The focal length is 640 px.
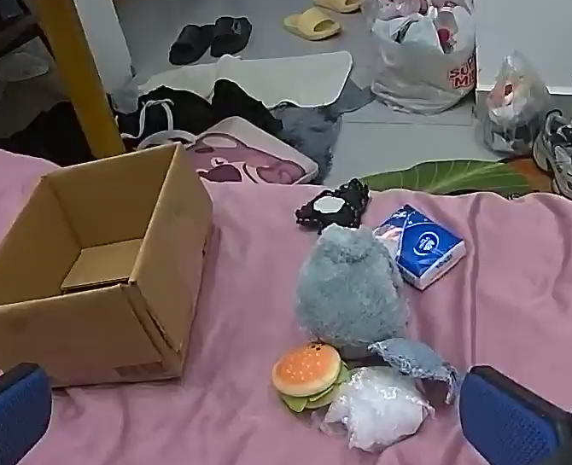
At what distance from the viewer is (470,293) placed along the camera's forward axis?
488mm

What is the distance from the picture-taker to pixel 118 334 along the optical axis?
44.0cm

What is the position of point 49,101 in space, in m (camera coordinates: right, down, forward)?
(-0.681, -0.378, 1.722)

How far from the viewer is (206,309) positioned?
54.4 centimetres

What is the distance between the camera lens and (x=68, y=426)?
46.2 centimetres

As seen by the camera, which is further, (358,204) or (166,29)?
(166,29)

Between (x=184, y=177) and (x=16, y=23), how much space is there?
49.02 inches

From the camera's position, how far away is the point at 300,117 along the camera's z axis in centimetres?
164.6

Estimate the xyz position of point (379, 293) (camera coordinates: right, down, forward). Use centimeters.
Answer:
(6.5, 4.2, 43.6)

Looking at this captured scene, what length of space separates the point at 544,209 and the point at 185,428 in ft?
1.193

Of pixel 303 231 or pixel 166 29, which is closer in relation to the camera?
pixel 303 231

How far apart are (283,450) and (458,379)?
131 millimetres

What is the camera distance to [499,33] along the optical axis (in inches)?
54.43

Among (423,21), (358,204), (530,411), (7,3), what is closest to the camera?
(530,411)

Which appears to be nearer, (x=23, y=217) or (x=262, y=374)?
(x=262, y=374)

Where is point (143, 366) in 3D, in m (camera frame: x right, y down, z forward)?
(-0.106, 0.101, 0.464)

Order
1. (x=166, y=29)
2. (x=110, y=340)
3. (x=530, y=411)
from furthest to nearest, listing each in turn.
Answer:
(x=166, y=29)
(x=110, y=340)
(x=530, y=411)

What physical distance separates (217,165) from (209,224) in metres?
0.800

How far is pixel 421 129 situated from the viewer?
152.4cm

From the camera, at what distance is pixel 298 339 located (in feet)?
1.635

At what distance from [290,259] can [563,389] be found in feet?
0.871

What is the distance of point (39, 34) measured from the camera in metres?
1.696

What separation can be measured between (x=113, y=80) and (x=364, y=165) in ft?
3.160
